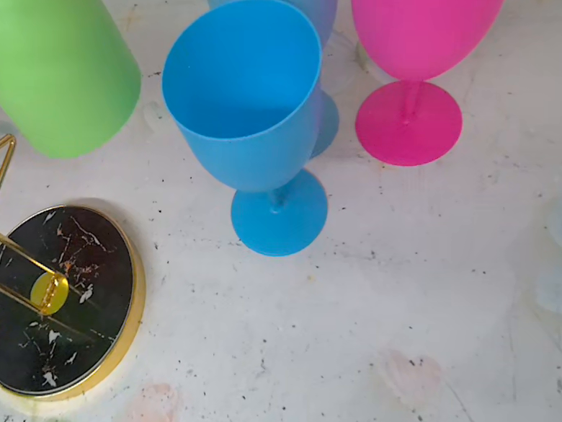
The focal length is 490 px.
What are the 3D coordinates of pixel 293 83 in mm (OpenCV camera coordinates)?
(4, -72, 306)

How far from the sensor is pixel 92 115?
10.05 inches

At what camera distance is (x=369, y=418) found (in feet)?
1.09

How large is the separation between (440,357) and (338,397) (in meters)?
0.07

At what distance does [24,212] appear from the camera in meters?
0.43

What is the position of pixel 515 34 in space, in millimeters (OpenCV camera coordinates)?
(176, -130, 442)

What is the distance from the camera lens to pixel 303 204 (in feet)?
1.29

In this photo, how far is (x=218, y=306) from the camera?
0.37 metres

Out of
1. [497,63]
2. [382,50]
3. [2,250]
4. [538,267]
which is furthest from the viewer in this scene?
[497,63]

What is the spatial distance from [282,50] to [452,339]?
0.20 meters

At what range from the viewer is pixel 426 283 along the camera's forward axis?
0.36m

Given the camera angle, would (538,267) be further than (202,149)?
Yes

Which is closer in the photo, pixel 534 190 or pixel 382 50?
pixel 382 50

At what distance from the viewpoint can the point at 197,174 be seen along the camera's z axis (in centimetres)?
42.2

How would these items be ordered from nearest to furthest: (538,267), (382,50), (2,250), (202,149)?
(202,149)
(382,50)
(538,267)
(2,250)

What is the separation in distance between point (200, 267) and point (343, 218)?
115 mm

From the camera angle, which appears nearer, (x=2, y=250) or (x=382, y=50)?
(x=382, y=50)

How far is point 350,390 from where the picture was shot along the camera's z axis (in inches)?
13.36

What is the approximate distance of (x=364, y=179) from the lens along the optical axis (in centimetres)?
40.2

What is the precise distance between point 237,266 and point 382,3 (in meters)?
0.20

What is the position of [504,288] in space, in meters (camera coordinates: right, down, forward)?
(0.137, 0.047, 0.360)

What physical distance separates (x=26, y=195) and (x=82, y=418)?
0.693 ft

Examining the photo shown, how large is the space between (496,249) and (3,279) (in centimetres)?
37.8
